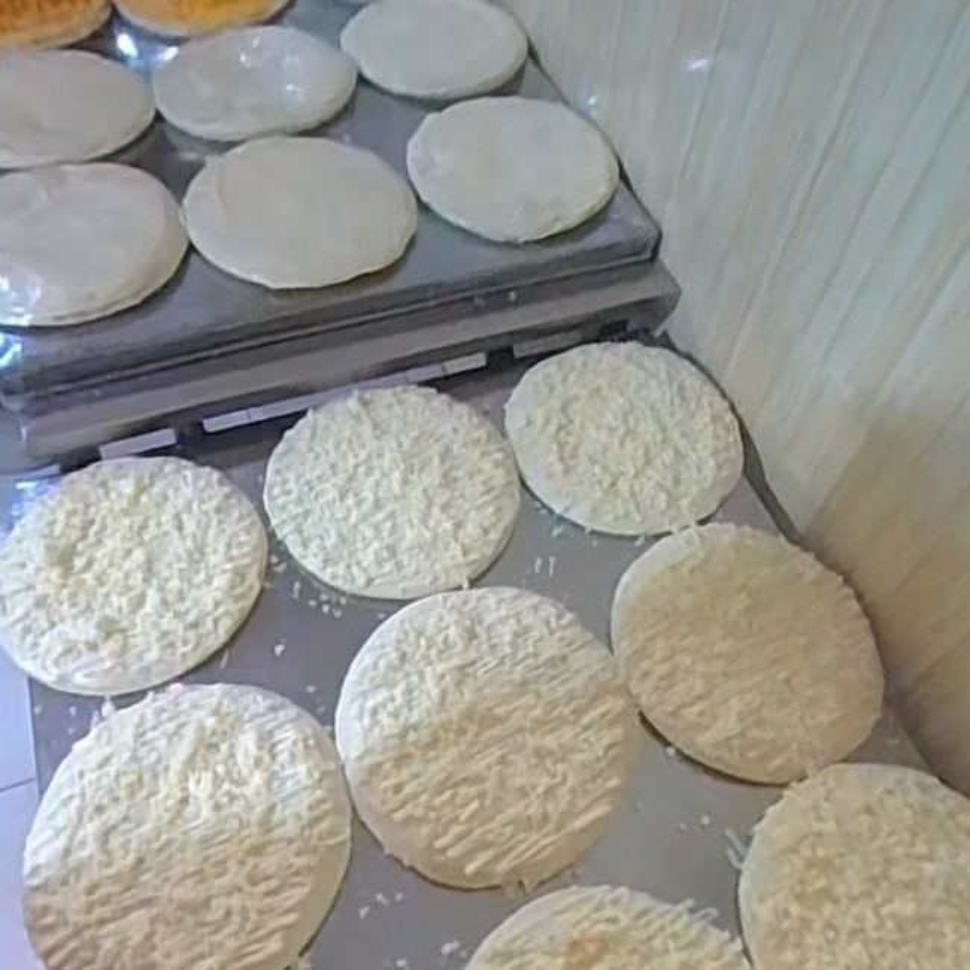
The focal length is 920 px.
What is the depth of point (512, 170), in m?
0.924
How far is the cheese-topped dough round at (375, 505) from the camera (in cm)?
76.1
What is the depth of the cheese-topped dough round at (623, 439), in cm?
82.3
